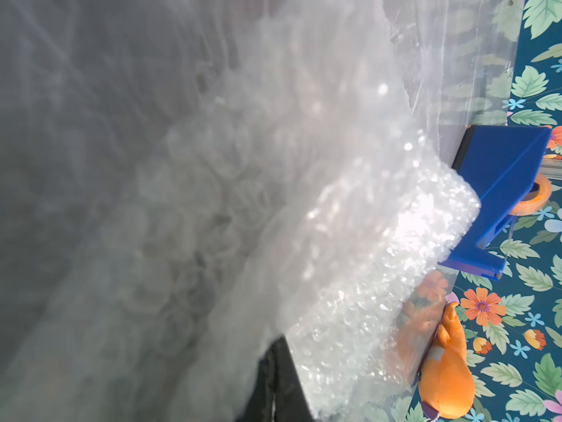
In this picture, how far from the camera is the spot at pixel (199,58)? Answer in cm.

Approx. 6.1 centimetres

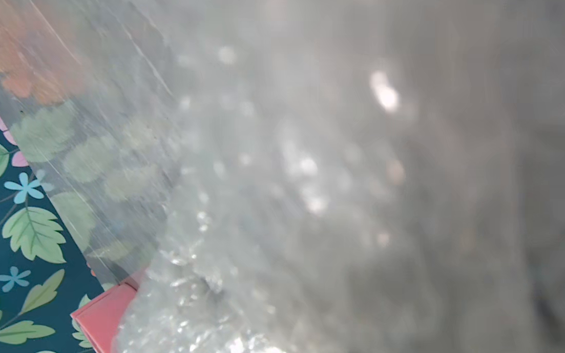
In this picture, how far from the camera is the spot at pixel (127,123)? Answer in cm.

Approx. 14.5 centimetres

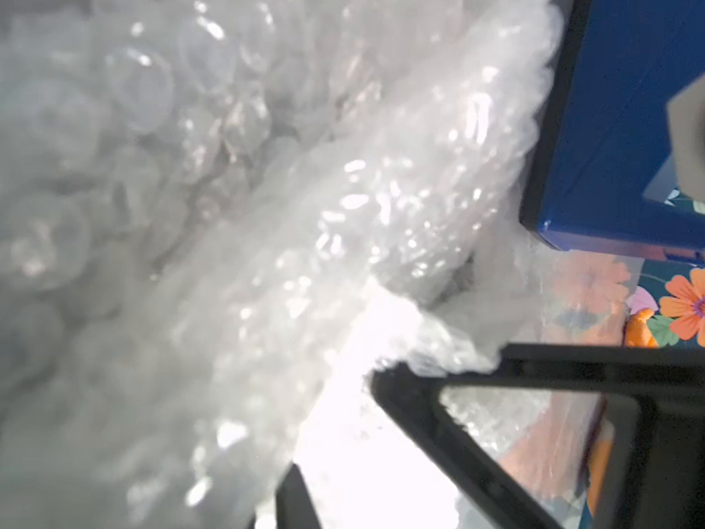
In this picture, how far from the camera is the spot at pixel (648,79)? Answer in cm.

Approx. 22.1 centimetres

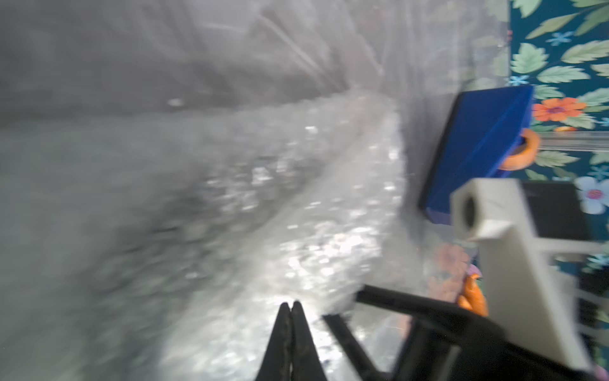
In this picture, how far from the camera is the spot at pixel (528,211)? Answer in cm.

Approx. 10.2 centimetres

